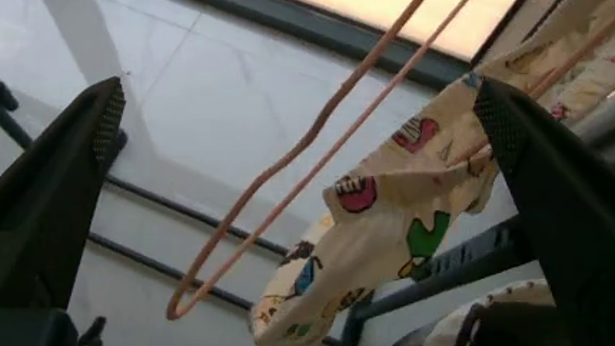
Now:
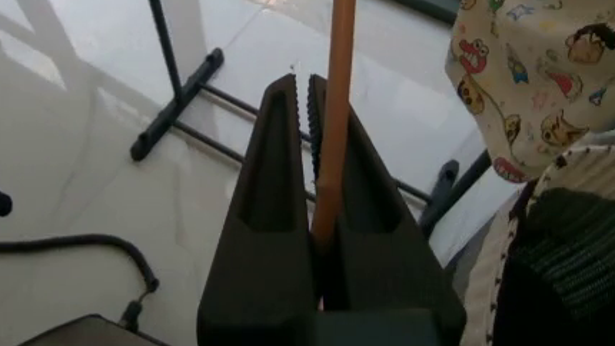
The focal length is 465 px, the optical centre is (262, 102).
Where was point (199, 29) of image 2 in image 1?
hidden
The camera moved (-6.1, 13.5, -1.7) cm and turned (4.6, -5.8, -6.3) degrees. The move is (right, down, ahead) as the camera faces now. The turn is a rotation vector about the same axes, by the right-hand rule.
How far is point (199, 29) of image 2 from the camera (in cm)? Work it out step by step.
Same point in image 1: hidden, so can't triangulate
Depth ≈ 150.7 cm
